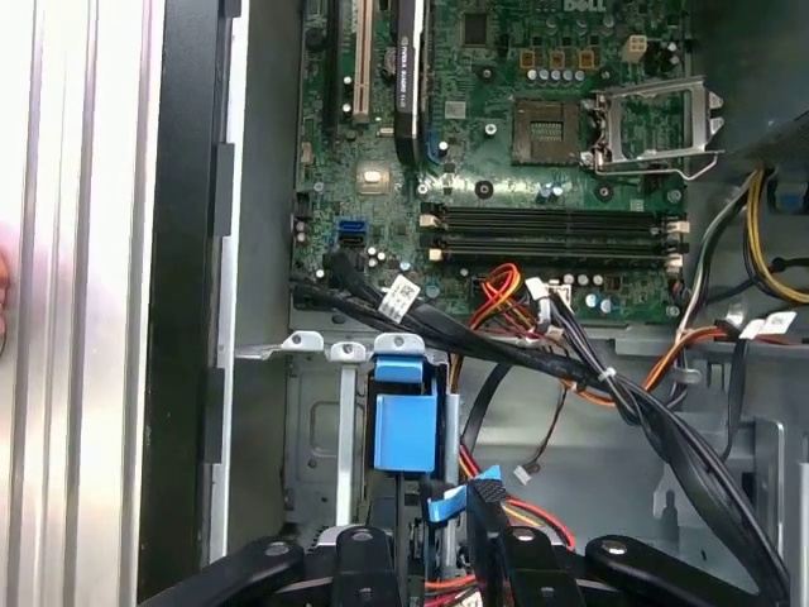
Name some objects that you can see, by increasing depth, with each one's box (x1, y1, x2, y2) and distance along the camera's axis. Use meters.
- blue plastic bracket: [374, 355, 423, 384], 0.172 m
- blue plastic bracket: [374, 379, 439, 473], 0.176 m
- black cable bundle: [721, 339, 750, 462], 0.238 m
- black RAM slot: [434, 238, 676, 268], 0.283 m
- black cable bundle: [461, 363, 512, 454], 0.286 m
- yellow cable: [746, 171, 809, 304], 0.293 m
- black RAM slot: [444, 219, 665, 239], 0.308 m
- black RAM slot: [421, 204, 678, 225], 0.308 m
- metal CPU socket bracket: [581, 76, 724, 181], 0.312 m
- green motherboard: [293, 0, 688, 322], 0.319 m
- black RAM slot: [322, 0, 341, 144], 0.320 m

